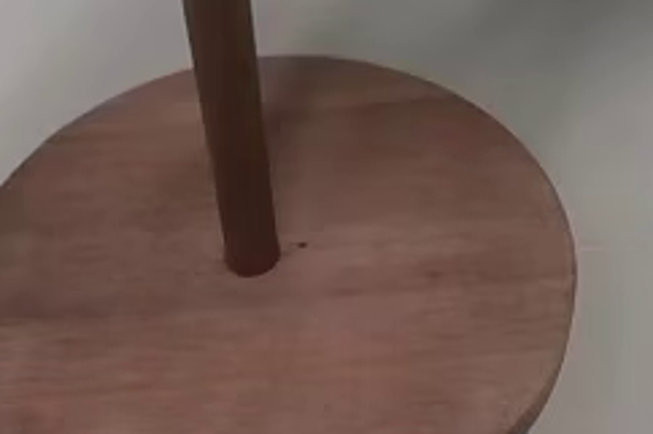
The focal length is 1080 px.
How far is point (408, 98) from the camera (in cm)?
26.3
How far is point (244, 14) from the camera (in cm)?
18.7
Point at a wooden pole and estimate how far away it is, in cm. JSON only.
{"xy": [217, 33], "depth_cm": 18.8}
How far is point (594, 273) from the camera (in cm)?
23.5
